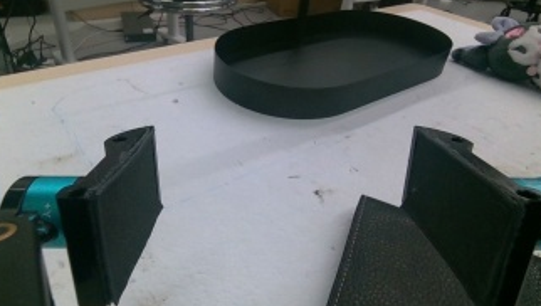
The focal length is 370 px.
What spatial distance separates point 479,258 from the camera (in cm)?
8.1

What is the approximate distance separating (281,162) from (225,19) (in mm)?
2396

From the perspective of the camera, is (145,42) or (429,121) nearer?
(429,121)

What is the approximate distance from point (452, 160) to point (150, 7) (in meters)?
1.14

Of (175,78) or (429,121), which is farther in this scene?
(175,78)

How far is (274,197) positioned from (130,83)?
7.69 inches

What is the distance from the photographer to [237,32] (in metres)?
0.39

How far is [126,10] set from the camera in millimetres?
2183

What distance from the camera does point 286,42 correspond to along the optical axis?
44.0 cm

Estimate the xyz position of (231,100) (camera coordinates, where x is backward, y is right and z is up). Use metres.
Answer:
(-0.327, -0.036, 0.048)

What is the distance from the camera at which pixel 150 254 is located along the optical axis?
191 mm

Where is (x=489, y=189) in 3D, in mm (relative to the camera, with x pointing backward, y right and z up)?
(-78, 46, -7)

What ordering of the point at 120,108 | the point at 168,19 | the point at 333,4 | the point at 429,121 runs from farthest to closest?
the point at 333,4, the point at 168,19, the point at 429,121, the point at 120,108

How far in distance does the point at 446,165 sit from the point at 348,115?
0.779ft

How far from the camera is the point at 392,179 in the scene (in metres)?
0.26

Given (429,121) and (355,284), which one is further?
(429,121)

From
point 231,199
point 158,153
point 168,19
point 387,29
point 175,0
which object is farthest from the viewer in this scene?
point 168,19

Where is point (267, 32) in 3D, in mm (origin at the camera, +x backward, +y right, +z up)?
(-418, -3, 138)

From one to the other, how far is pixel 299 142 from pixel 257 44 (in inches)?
6.92

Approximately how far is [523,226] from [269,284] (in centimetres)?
13.3

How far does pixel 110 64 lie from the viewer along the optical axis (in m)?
0.37

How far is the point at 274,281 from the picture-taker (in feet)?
0.61

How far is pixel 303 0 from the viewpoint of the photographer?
0.42 m
